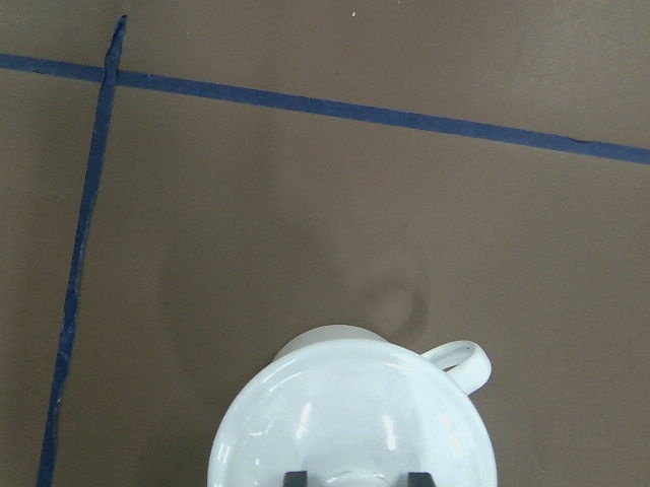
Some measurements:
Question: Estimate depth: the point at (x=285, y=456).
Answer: 16.8cm.

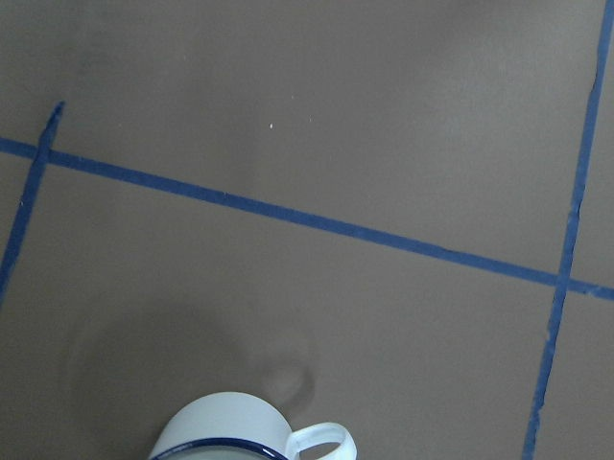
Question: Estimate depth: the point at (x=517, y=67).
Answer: 28.0cm.

